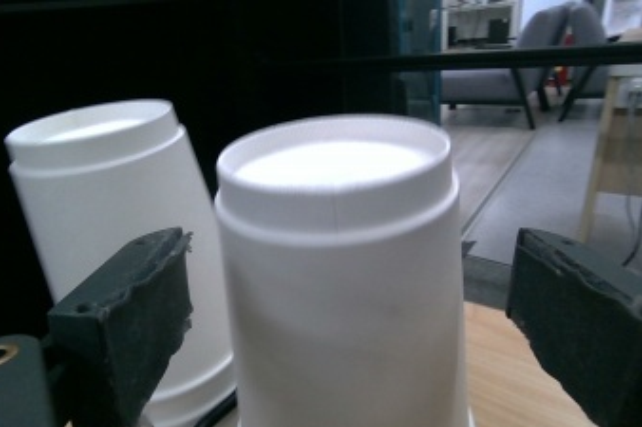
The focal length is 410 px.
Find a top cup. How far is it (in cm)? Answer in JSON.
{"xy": [340, 285], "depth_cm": 9.4}
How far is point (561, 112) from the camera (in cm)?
321.2
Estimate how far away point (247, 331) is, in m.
0.110
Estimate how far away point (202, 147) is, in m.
1.291
